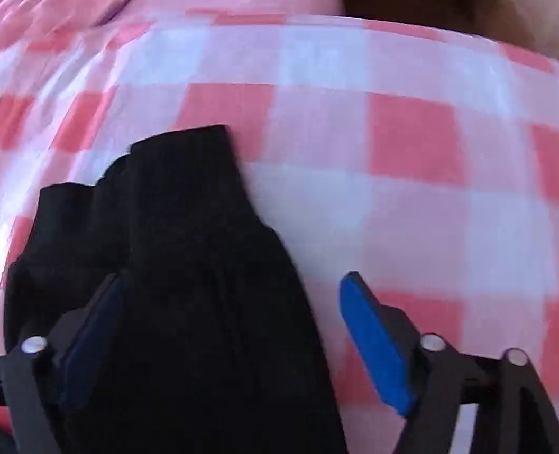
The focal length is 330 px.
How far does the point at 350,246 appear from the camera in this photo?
15.1 centimetres

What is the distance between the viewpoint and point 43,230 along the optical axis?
154mm

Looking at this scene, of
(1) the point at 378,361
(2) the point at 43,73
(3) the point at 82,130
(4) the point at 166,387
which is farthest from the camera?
(2) the point at 43,73

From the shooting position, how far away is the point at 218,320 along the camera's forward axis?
13.1 cm

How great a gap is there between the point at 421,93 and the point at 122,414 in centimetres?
23.4

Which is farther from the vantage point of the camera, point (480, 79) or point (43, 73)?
point (43, 73)

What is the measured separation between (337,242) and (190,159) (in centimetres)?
8.4

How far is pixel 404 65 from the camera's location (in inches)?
7.08

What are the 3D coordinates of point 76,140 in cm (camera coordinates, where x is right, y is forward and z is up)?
(-14.1, 19.1, 5.9)

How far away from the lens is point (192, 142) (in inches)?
6.48

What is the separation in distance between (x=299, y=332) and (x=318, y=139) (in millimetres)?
98

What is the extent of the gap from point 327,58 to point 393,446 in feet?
0.71

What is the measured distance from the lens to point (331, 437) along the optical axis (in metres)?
0.12

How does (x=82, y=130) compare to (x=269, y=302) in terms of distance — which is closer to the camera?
(x=269, y=302)

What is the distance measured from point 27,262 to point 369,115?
0.688ft

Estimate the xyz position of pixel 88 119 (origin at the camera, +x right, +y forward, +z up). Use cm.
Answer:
(-13.6, 19.6, 7.6)

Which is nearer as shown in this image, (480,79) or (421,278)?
(421,278)

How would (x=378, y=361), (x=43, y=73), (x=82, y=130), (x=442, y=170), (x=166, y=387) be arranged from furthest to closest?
(x=43, y=73), (x=82, y=130), (x=442, y=170), (x=166, y=387), (x=378, y=361)

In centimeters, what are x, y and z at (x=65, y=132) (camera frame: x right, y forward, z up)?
(-15.7, 19.6, 6.7)

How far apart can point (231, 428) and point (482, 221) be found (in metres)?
0.15

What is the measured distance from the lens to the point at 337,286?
0.479 feet

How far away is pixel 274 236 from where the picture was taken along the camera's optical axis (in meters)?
0.15

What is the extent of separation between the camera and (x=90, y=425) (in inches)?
4.48
